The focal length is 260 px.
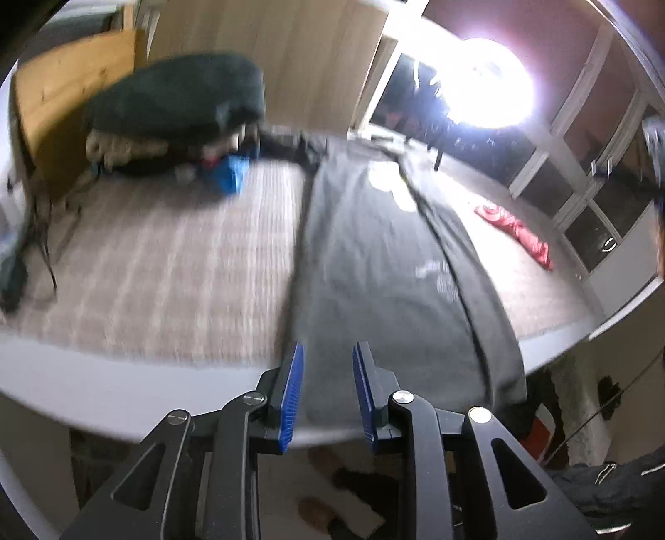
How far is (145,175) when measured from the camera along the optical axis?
28.6cm

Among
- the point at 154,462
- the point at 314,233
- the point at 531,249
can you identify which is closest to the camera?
the point at 154,462

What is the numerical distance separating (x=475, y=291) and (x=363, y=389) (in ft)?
1.106

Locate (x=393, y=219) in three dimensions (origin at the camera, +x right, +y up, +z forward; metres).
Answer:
(0.101, 0.096, 0.388)

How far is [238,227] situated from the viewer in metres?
0.279

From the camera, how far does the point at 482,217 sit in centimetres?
58.2

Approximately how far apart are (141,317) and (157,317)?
1.6 centimetres

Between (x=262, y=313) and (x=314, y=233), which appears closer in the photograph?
(x=262, y=313)

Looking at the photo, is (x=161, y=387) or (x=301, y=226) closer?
(x=161, y=387)

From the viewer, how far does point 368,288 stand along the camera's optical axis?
288mm

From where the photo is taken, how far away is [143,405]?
0.476 ft

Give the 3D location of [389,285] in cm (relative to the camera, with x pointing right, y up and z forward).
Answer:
(7.2, -0.6, 29.9)

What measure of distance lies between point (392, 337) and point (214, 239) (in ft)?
0.715

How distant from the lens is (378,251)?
0.327 metres

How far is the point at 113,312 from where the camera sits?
173mm

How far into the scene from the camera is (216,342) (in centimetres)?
19.7

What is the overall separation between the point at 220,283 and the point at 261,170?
22.5 centimetres

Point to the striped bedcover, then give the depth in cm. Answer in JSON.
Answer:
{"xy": [166, 257], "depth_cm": 22.5}
